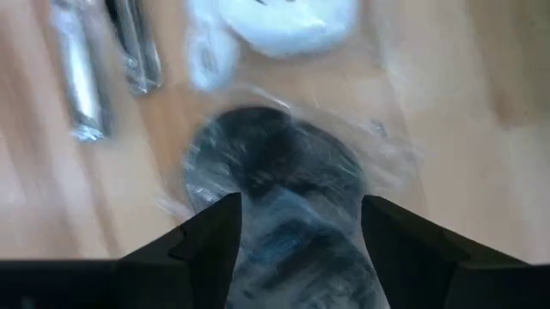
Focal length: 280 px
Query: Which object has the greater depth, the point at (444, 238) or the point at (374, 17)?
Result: That's the point at (374, 17).
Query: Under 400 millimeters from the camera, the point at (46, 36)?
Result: yes
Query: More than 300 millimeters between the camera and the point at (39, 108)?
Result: no
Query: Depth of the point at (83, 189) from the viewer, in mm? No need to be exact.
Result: 159 millimeters or so.
